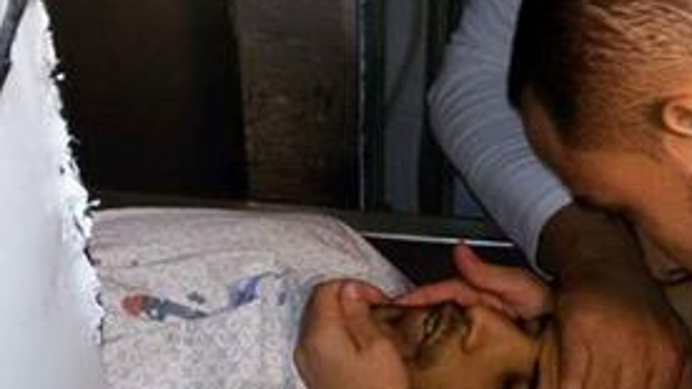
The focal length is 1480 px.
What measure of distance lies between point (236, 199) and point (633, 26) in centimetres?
133

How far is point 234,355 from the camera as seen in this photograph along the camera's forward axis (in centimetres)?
129

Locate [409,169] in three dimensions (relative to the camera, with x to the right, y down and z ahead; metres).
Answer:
(0.10, -0.04, 2.31)

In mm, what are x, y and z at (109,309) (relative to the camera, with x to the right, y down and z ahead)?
(-205, 100, 1300)

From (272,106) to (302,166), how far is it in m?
0.12

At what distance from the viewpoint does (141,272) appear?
4.41ft

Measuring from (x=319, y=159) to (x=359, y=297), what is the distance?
80 centimetres

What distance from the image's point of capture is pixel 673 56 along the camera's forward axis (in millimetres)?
848

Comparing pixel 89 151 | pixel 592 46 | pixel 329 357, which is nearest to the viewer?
pixel 592 46

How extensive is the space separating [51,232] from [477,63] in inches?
33.0

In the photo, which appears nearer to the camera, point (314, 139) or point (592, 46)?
point (592, 46)

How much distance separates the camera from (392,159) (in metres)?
2.28

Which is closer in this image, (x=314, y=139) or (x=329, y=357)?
(x=329, y=357)

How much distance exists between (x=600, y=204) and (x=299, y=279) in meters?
0.46

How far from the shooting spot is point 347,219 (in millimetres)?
1859

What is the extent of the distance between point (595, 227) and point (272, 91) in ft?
2.44

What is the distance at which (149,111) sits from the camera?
186 centimetres

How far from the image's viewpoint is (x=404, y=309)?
1326mm

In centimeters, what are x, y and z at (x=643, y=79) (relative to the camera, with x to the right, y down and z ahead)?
(17, -7, 86)

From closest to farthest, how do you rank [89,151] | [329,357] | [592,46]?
1. [592,46]
2. [329,357]
3. [89,151]

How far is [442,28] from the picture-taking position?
2.08m

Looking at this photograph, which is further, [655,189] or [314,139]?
[314,139]

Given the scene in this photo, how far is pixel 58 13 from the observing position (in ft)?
5.14
